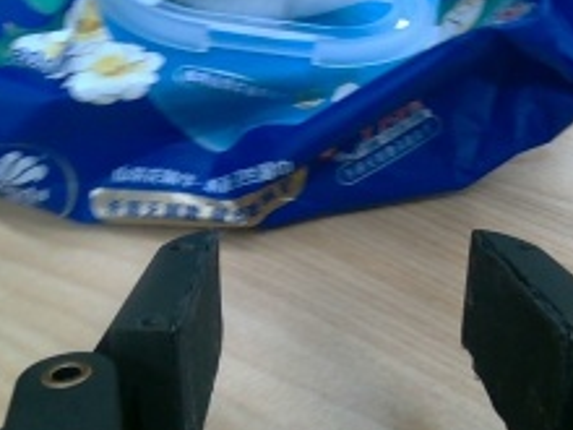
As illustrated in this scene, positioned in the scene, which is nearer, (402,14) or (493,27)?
(493,27)

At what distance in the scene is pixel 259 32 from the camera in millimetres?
161

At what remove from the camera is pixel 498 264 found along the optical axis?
0.086 m

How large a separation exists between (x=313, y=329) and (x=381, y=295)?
2.0cm

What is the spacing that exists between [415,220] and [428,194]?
10 millimetres

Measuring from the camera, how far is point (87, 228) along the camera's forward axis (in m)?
0.158

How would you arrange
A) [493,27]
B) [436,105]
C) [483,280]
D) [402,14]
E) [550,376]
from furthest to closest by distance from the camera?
[402,14] → [436,105] → [493,27] → [483,280] → [550,376]

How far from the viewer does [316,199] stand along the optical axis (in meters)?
0.154

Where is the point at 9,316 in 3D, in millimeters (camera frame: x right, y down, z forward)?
(-70, 26, 142)

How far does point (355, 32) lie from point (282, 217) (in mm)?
57

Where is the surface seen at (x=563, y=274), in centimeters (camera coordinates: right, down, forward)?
(4.0, 0.9, 8.1)

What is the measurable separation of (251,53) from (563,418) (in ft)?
0.393

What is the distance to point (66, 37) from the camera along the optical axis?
0.168 m

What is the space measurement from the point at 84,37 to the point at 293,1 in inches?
2.39

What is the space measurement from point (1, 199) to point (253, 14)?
0.295 feet

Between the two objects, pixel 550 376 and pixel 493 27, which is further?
pixel 493 27

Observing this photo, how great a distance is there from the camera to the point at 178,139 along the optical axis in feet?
0.510

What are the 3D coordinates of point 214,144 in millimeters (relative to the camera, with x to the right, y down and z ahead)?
(-19, -19, 155)

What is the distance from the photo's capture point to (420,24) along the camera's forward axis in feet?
0.546

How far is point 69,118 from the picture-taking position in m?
0.151

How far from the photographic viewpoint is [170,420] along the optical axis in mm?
71

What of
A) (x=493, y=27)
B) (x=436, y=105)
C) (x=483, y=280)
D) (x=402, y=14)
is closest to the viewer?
(x=483, y=280)
